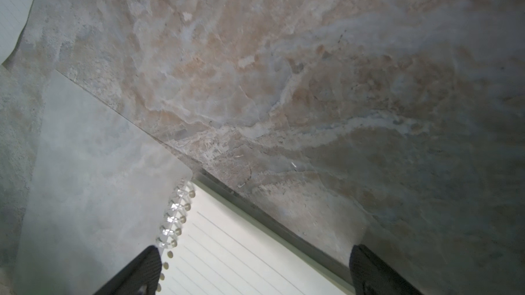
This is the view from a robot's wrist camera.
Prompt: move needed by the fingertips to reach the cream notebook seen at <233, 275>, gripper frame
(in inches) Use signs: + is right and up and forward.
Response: -0.5, -1.6, 0.6

